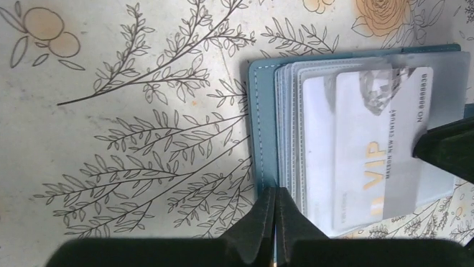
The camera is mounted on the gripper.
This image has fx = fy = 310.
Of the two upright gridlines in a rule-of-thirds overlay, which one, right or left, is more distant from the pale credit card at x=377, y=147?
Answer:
left
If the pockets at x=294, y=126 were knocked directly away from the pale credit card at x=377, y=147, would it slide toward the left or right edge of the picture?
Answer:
left
